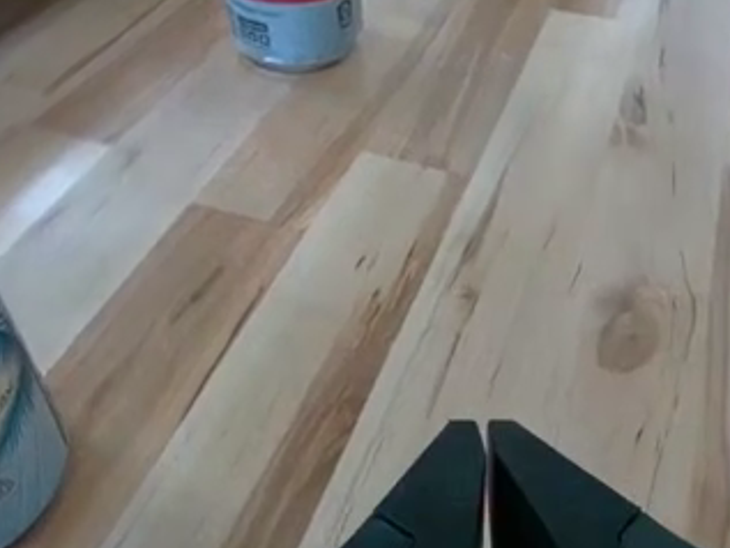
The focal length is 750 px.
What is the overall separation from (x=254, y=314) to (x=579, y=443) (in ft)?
0.336

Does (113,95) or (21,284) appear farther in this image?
(113,95)

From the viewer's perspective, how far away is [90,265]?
9.66 inches

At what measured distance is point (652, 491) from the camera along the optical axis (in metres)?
0.182

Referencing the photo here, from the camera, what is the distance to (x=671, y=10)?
369 millimetres

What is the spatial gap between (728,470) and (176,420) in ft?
0.484

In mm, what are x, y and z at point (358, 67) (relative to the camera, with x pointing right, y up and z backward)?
(-2, 89, -331)

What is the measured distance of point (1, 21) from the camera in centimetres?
36.4

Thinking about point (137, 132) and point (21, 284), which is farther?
point (137, 132)

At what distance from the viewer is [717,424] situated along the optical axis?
0.196 metres

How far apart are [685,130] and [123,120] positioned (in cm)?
22.3

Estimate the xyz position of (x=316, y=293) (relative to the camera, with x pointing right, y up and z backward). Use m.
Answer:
(-0.015, -0.006, -0.235)

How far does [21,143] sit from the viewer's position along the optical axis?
29.3 cm

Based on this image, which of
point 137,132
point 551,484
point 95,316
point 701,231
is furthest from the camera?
point 137,132

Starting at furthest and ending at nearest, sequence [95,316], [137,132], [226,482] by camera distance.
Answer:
[137,132], [95,316], [226,482]

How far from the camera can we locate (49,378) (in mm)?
213

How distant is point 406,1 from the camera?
378 millimetres

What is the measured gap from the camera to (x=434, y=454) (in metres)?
0.090

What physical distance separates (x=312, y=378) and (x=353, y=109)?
13.8 cm

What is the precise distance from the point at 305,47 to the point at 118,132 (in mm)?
83

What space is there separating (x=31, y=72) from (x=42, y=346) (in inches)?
6.24

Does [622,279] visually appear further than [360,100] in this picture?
No

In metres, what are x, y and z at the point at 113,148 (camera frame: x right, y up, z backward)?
(-0.093, 0.046, -0.291)
